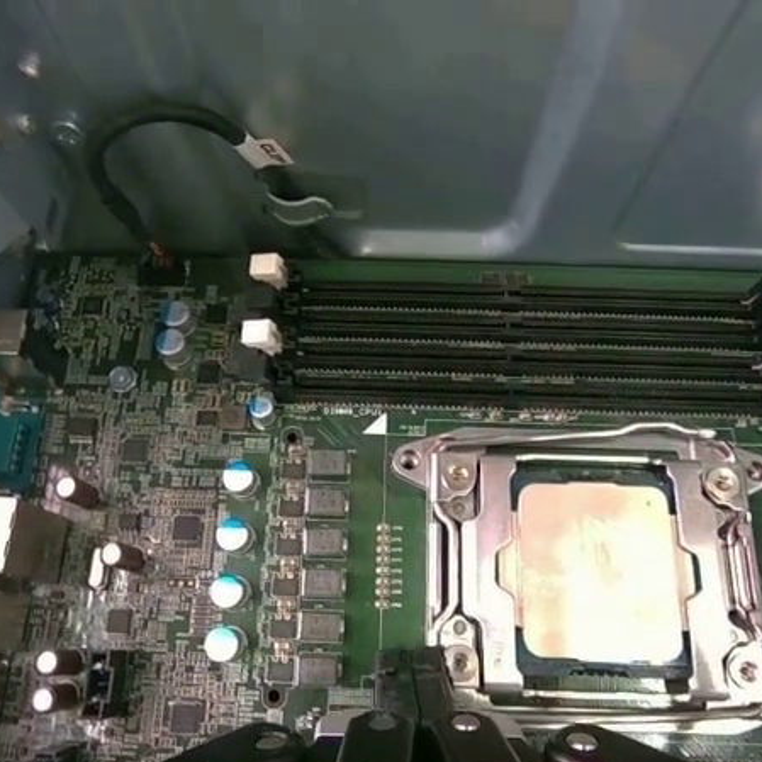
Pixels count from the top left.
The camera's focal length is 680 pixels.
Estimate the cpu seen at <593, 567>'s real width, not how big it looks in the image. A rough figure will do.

4 centimetres

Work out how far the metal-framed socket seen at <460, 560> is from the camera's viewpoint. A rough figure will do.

17 centimetres

